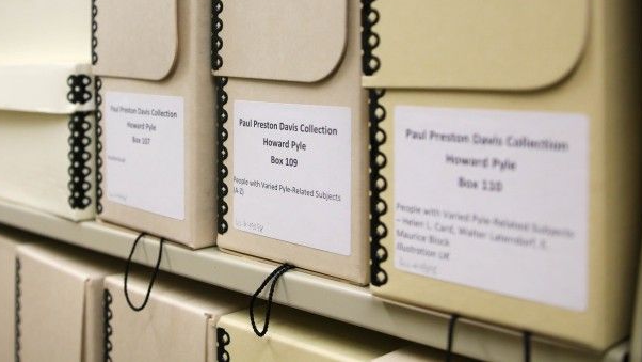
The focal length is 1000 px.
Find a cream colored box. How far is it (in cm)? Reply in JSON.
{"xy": [291, 53], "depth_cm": 59.2}
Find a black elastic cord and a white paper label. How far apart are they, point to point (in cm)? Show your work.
Black elastic cord: at (270, 297), depth: about 60.2 cm
White paper label: at (494, 200), depth: about 50.1 cm
Gap in the image plane: about 12.9 cm
Depth gap = 60.2 - 50.1 = 10.1 cm
Total distance = sqrt(gap in the image plane^2 + depth gap^2) = sqrt(12.9^2 + 10.1^2) = 16.4 cm
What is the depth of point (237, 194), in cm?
63.4
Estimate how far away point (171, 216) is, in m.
0.67
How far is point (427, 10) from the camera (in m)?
0.52
